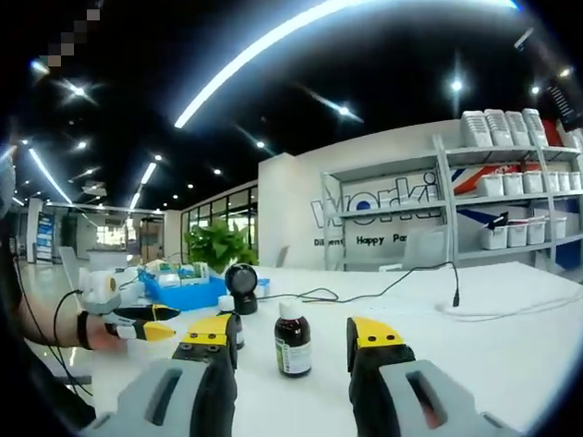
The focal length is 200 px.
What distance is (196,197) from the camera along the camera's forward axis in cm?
599.5

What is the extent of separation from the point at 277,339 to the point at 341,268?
8.550ft

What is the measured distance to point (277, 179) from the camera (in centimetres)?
346.9

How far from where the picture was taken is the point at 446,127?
6.119 ft

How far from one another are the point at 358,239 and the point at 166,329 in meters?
2.72

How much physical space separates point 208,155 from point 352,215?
313.2 cm

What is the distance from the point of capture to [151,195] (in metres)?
5.44

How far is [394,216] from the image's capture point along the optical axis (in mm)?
2360

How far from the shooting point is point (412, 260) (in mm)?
1474

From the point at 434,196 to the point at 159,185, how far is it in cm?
646.4

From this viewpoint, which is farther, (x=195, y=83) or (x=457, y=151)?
(x=195, y=83)

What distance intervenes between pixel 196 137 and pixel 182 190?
302.5 cm

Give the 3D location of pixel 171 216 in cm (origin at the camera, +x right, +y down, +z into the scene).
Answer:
(-431.6, -10.1, 609.5)

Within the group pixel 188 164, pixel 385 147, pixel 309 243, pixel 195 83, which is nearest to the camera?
pixel 195 83

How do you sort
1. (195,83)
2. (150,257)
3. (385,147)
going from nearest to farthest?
(195,83)
(385,147)
(150,257)

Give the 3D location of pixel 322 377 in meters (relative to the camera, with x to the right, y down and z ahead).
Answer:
(0.041, 0.216, 0.199)

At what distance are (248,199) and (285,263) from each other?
2.30 m

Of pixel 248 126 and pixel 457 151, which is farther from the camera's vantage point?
pixel 248 126

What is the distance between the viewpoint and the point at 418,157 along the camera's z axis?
1.76 m

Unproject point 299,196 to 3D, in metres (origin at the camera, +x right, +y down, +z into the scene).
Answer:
(0.144, -0.385, 3.391)

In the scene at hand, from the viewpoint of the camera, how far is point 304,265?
10.491 feet

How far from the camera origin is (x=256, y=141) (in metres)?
3.39
